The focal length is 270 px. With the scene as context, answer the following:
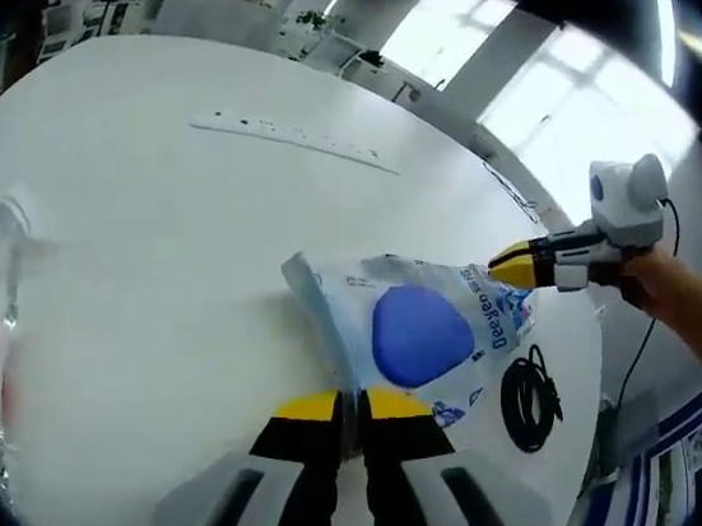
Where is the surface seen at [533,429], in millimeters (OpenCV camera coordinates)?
(176, 159, 176)

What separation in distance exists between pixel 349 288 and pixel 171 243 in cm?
11.6

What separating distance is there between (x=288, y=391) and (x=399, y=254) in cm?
16.6

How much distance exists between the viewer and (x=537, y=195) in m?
1.867

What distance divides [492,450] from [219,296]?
0.233 meters

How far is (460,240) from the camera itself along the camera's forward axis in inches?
13.97

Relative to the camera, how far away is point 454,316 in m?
0.213

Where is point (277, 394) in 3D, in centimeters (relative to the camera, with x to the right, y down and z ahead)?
(-3.7, 6.5, 11.9)

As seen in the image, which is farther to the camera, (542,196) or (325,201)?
(542,196)

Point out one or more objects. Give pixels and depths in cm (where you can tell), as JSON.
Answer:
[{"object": "white table", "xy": [167, 251], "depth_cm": 13.1}, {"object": "big blue disc", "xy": [422, 331], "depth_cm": 18.3}, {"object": "coiled black cable", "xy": [529, 409]}, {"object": "white power strip", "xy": [294, 142], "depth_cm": 28.6}]

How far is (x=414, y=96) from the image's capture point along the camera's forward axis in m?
2.484

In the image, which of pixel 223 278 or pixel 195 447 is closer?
pixel 195 447

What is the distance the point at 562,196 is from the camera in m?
1.696

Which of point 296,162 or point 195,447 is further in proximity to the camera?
point 296,162

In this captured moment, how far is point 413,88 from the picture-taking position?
244.2cm

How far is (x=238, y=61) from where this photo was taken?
42.3 cm

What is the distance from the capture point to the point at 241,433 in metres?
0.097

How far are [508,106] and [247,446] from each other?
3.006 metres
